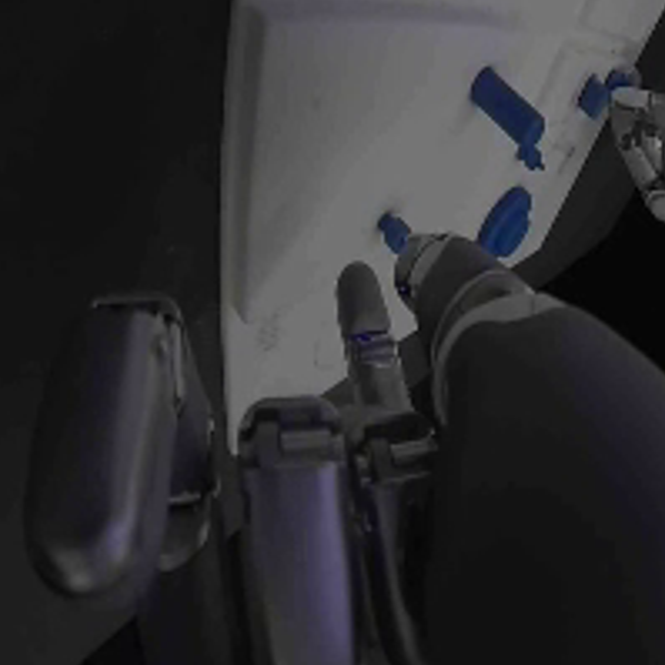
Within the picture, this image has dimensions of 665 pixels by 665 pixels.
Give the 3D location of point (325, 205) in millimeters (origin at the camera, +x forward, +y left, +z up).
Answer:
(184, 4, 41)

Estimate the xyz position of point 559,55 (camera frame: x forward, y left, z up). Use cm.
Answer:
(24.0, -13.4, 14.5)

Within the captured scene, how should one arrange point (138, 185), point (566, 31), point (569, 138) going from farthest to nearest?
point (569, 138) → point (566, 31) → point (138, 185)

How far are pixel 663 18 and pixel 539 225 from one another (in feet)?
0.690

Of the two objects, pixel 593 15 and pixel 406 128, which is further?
pixel 593 15

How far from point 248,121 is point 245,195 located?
0.88 inches

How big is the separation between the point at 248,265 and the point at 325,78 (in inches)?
2.47

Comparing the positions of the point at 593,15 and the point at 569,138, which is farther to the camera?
the point at 569,138

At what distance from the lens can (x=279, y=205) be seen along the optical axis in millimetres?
169

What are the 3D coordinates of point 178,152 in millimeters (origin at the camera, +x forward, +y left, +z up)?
(151, 54, 48)

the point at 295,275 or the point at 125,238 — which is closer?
the point at 125,238

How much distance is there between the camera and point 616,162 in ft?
1.576

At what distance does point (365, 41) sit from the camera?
0.145m

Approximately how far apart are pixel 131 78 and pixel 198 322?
98 millimetres

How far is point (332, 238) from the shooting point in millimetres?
201

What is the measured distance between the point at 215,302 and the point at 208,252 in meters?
0.024

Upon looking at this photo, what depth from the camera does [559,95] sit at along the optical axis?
0.273m

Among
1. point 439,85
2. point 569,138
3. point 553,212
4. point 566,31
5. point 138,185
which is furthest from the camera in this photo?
point 553,212

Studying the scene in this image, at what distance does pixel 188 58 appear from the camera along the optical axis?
132mm

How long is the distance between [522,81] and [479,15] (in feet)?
0.251

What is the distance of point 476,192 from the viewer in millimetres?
273

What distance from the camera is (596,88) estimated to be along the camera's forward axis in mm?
275

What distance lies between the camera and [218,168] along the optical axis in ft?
0.548
